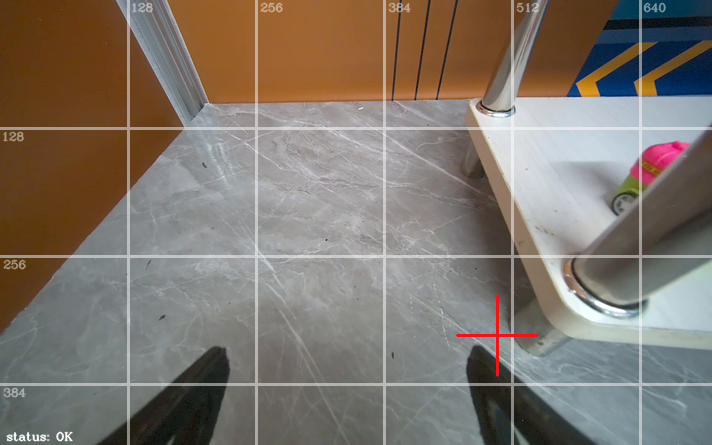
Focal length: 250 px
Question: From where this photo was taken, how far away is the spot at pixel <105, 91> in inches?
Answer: 11.5 inches

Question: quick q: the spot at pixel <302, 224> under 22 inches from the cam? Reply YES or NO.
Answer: YES

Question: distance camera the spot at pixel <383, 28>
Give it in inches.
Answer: 13.9 inches

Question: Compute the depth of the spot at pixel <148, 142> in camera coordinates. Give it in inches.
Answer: 13.7 inches

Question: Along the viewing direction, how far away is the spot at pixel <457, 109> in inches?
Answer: 14.0 inches

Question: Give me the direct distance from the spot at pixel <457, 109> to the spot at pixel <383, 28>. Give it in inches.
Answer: 5.9 inches

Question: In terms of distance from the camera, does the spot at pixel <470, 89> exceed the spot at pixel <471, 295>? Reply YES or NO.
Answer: YES

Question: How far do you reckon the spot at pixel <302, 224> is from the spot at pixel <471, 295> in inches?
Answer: 5.9 inches

